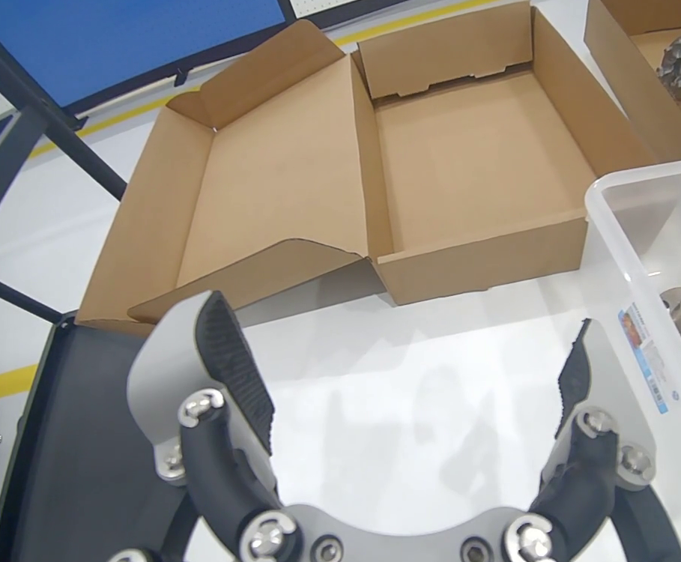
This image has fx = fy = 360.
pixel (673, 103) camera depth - 24 centimetres
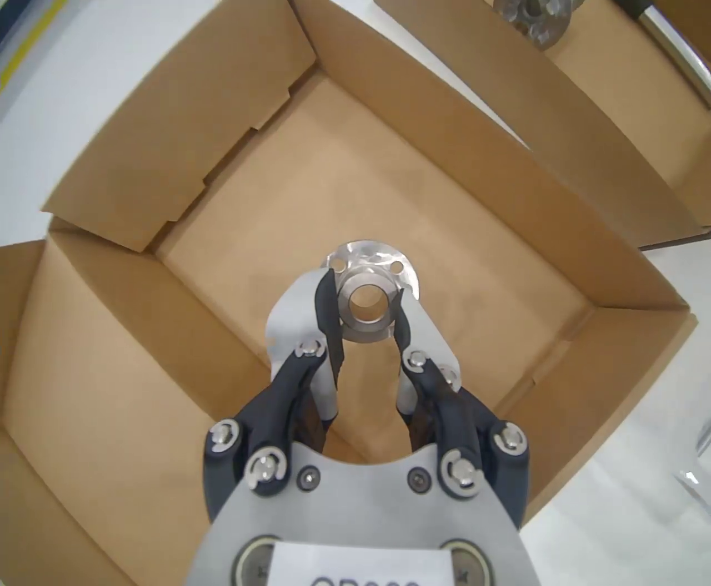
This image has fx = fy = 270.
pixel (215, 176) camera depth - 21 centimetres
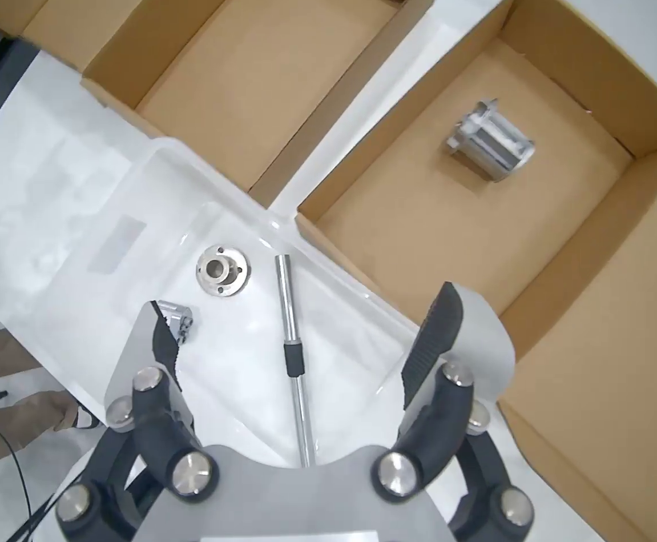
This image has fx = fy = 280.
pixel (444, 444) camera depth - 7 centimetres
